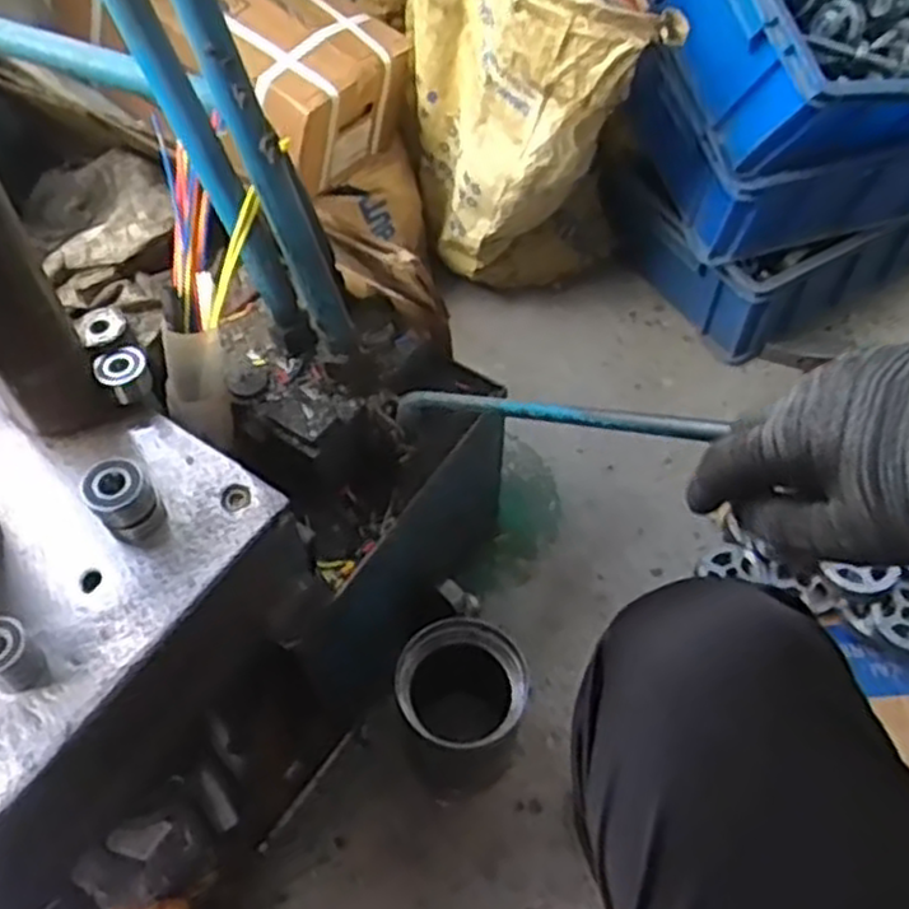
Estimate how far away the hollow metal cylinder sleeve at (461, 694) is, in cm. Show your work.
Edges: (460, 615), (460, 794)
Actual size ≈ 17.4 cm
Size in the image = 794 - 615 = 179 px
Focal length ≈ 900 px
Depth = focal length * actual size / size in the image = 900 * 17.4 / 179 = 87.5 cm
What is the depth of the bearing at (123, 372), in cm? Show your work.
Edges: (125, 345), (125, 407)
Actual size ≈ 4.4 cm
Size in the image = 407 - 345 = 62 px
Depth = focal length * actual size / size in the image = 900 * 4.4 / 62 = 63.9 cm
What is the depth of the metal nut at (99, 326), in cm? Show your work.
Edges: (79, 338), (126, 319)
Actual size ≈ 3.7 cm
Size in the image = sqrt((126 - 79)^2 + (338 - 319)^2) = 51 px
Depth = focal length * actual size / size in the image = 900 * 3.7 / 51 = 65.3 cm
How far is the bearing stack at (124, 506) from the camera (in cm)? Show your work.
Edges: (94, 465), (151, 536)
Actual size ≈ 5.8 cm
Size in the image = sqrt((151 - 94)^2 + (536 - 465)^2) = 91 px
Depth = focal length * actual size / size in the image = 900 * 5.8 / 91 = 57.4 cm
